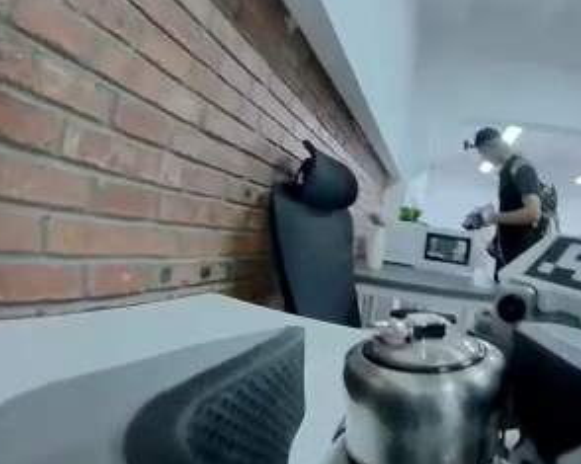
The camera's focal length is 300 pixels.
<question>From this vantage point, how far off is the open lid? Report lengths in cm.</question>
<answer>I'd need a view that shows the open lid, and this one doesn't.</answer>
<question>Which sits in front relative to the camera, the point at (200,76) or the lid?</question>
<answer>The lid is the nearer one.</answer>
